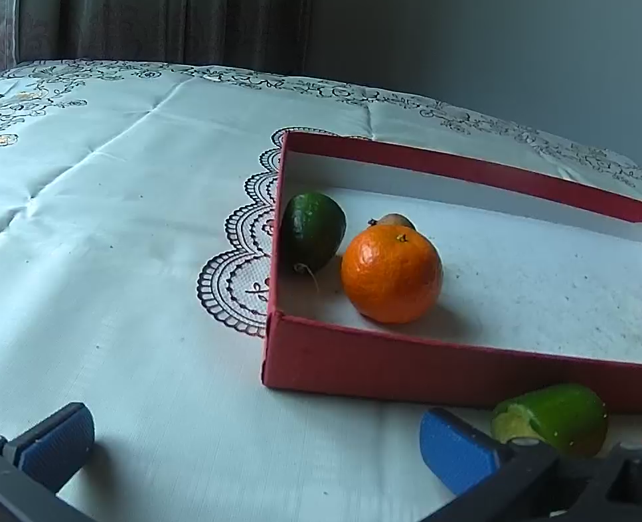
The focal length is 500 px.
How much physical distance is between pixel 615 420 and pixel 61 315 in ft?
0.787

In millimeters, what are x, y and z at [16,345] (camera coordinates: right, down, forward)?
(-115, 31, 160)

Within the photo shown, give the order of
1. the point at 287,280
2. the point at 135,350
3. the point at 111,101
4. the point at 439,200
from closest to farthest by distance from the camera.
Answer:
1. the point at 135,350
2. the point at 287,280
3. the point at 439,200
4. the point at 111,101

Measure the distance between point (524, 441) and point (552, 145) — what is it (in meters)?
0.579

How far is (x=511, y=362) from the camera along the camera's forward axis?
0.159m

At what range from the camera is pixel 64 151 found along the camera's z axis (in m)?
0.316

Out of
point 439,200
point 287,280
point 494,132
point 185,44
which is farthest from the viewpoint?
point 185,44

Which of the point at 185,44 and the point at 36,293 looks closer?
the point at 36,293

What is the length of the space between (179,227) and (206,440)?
0.134 meters

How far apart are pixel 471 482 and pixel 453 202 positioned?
24.3cm

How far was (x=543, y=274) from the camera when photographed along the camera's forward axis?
0.275 m

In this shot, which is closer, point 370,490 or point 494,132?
point 370,490

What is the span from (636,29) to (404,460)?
3.974 feet

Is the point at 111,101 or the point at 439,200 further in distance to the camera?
the point at 111,101

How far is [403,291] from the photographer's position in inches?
7.62

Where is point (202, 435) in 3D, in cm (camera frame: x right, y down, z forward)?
(-3.7, 5.6, 14.8)

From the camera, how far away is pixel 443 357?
0.158m

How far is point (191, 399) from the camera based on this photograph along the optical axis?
15.9 centimetres

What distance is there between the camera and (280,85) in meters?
0.545

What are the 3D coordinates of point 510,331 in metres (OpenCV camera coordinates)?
(0.091, 0.032, 0.222)

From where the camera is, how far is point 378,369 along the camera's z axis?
162mm

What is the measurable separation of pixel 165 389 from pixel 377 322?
0.092 m

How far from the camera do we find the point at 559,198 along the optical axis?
33.3 cm
